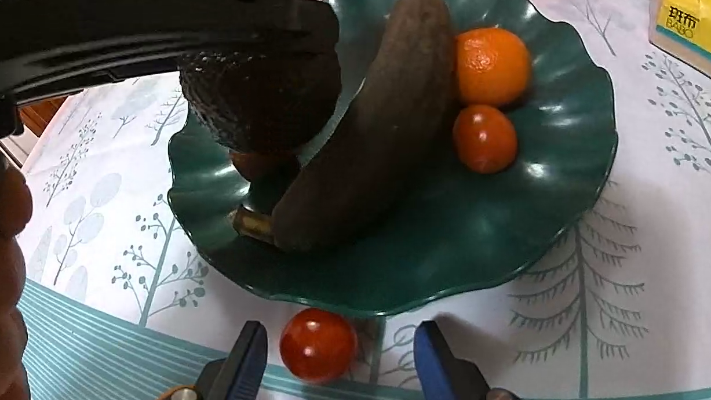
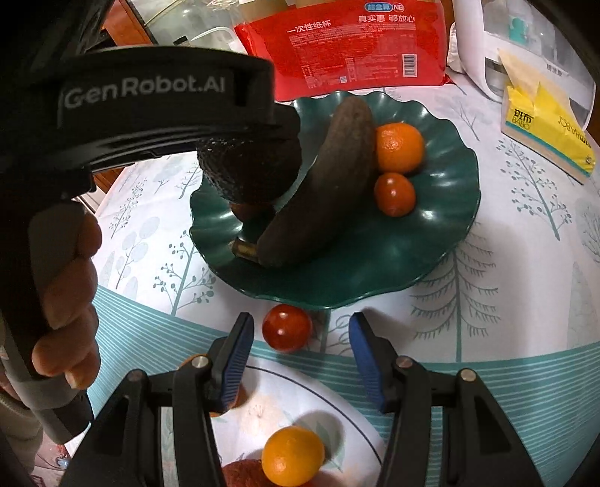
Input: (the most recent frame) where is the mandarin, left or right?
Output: right
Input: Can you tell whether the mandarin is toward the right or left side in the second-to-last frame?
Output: right
